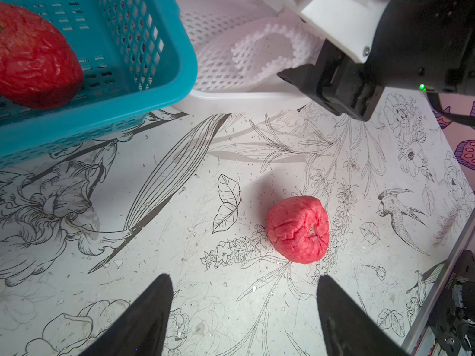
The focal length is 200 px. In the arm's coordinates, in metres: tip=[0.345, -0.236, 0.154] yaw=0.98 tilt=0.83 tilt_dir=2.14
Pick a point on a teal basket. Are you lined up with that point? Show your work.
Teal basket: pixel (124, 32)
Going straight down, the gripper lands at: (194, 255)
Error right in the picture: about -0.089 m
Error up in the picture: about 0.201 m
Picture right, in the arm's axes = (cos(yaw), sin(yaw)) = (cos(0.98), sin(0.98)) = (0.557, 0.830)
Picture up, in the arm's axes = (-sin(yaw), cos(yaw)) = (-0.830, 0.557)
Move = error right * picture right + error up * picture up = -0.089 * (0.557, 0.830) + 0.201 * (-0.830, 0.557) = (-0.216, 0.038) m
Target = tip + move = (0.345, -0.236) + (-0.216, 0.038) = (0.129, -0.198) m
Length of the move = sqrt((-0.216)^2 + 0.038^2) = 0.219 m
Lined up (within 0.02 m)? 0.219 >= 0.02, so no
